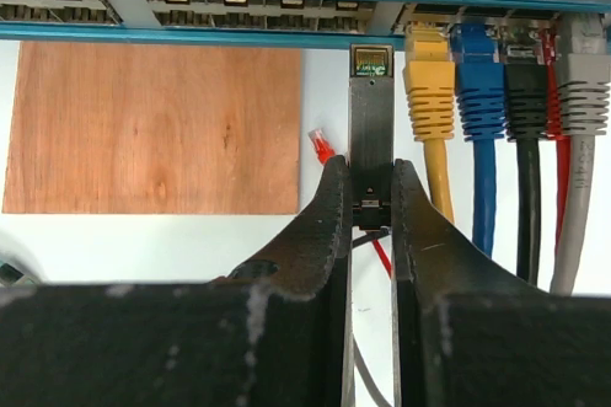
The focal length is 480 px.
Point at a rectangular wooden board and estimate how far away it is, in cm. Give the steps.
Pixel: (124, 128)
Endpoints: (12, 126), (298, 134)
Size in the image = sqrt((298 - 12)**2 + (134 - 126)**2) = 286 px
Actual size ~ 22.2 cm
Depth = focal length * actual size / size in the image = 480 * 22.2 / 286 = 37.3 cm
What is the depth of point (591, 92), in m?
0.135
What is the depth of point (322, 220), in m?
0.103
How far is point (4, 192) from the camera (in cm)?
36.3
